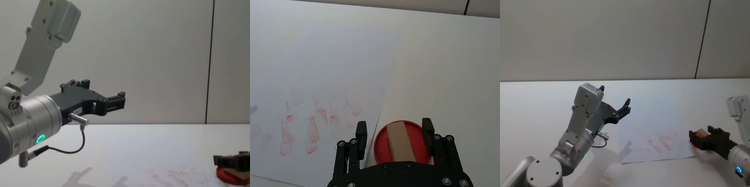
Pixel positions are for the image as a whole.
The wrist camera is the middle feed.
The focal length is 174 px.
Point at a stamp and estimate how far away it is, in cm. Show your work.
Pixel: (401, 142)
Opposite edges: (388, 145), (409, 140)
Size in the image = √((409 − 388)² + (145 − 140)²) = 22 px
Actual size ≈ 1.9 cm
Depth = focal length × actual size / size in the image = 174 × 1.9 / 22 = 15.0 cm
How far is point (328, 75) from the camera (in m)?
0.292
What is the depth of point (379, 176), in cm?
10.5
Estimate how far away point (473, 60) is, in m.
0.307
